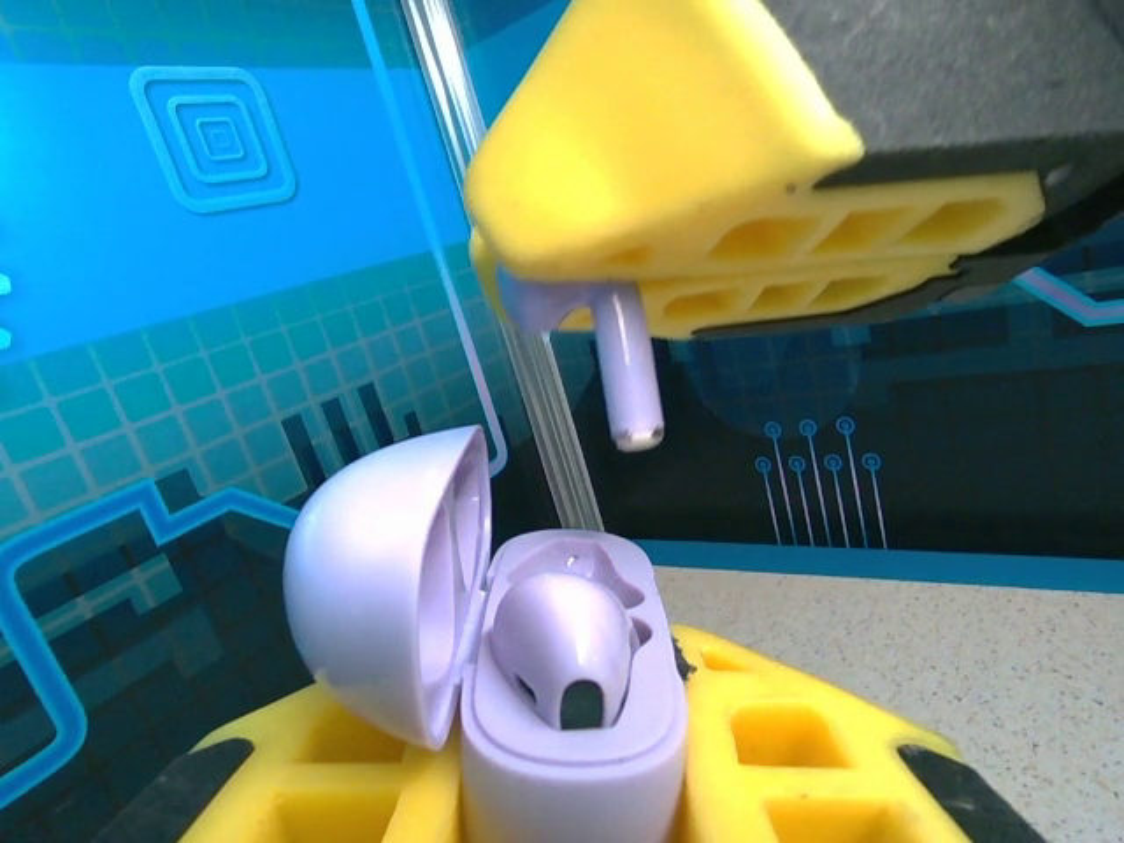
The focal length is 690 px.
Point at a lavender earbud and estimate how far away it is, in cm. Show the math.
Location: (564, 636)
Opposite edges: (543, 721), (580, 577)
Span in the image = sqrt((580 - 543)^2 + (721 - 577)^2) = 149 px
True span ≈ 1.3 cm
Depth = focal length * true span / span in the image = 690 * 1.3 / 149 = 6.0 cm
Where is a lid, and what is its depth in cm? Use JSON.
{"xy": [389, 552], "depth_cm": 5.5}
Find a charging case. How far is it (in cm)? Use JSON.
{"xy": [396, 589], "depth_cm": 5.3}
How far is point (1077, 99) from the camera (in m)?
0.062
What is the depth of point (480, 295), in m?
0.799
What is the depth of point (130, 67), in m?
0.524
